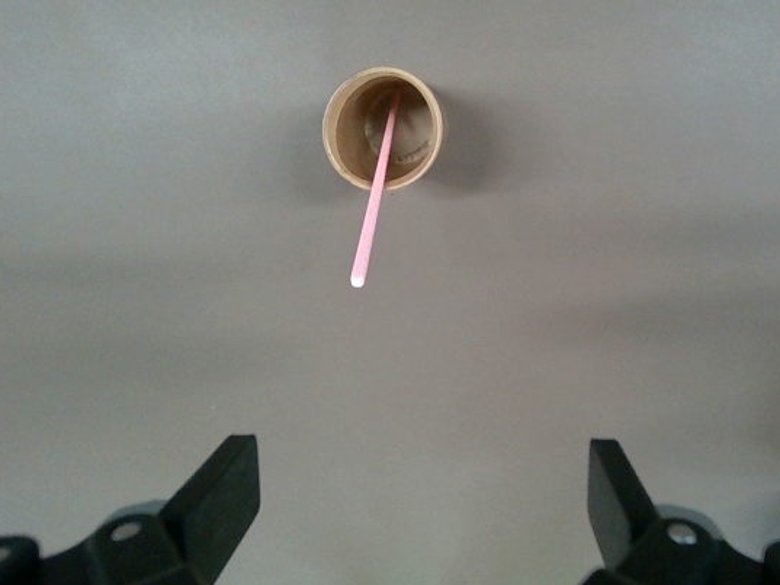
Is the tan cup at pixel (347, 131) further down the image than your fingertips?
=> No.
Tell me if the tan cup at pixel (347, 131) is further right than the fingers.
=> No
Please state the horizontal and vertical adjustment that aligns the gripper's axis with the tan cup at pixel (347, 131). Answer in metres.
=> Left 0.075 m, up 0.115 m.
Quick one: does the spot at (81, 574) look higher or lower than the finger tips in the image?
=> Lower.
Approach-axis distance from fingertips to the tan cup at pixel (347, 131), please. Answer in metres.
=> 0.275 m.
